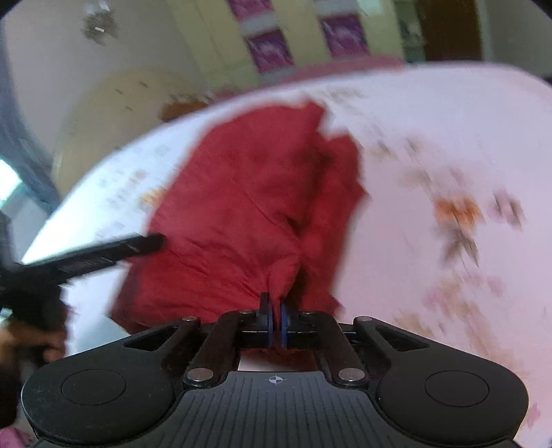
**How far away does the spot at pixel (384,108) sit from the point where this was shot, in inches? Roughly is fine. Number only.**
18

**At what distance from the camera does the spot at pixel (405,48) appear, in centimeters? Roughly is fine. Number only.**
184

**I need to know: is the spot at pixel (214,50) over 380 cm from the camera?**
No.

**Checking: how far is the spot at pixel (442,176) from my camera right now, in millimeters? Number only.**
284

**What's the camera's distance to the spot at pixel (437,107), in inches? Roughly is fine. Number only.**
16

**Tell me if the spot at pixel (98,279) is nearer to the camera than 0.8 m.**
Yes.

